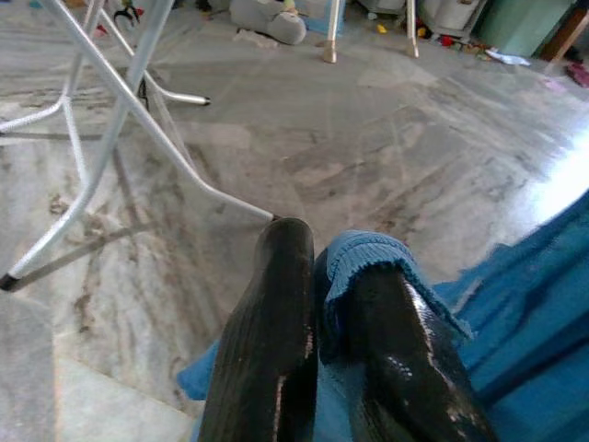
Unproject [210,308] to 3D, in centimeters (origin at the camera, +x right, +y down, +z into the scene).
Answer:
(-19.1, 18.9, 81.3)

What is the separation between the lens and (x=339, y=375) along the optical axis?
66 millimetres

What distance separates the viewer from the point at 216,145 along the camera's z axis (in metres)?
1.14

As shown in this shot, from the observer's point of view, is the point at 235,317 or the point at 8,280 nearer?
the point at 235,317

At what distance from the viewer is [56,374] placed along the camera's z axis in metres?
0.67

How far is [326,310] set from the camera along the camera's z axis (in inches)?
2.63

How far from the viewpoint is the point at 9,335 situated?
0.69 metres

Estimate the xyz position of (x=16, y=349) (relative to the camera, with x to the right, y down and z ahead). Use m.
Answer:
(-0.516, 0.235, 0.682)

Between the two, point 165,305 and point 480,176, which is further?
point 480,176

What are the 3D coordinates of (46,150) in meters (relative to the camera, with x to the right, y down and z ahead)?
(-0.674, -0.189, 0.995)

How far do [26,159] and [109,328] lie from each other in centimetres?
54.4

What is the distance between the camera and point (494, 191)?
130.1cm

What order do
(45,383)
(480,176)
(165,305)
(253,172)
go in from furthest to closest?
(480,176), (253,172), (165,305), (45,383)

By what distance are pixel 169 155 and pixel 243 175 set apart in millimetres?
337

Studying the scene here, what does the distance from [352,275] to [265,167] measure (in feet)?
3.54

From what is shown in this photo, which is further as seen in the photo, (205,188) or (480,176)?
(480,176)

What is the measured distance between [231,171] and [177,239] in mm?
278

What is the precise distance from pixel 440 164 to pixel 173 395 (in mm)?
1115

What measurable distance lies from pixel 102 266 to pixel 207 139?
50.5cm

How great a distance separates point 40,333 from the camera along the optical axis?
70.7 centimetres

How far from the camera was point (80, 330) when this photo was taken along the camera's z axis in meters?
0.73

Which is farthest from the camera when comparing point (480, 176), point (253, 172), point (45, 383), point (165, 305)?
point (480, 176)

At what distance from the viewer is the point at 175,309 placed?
794mm
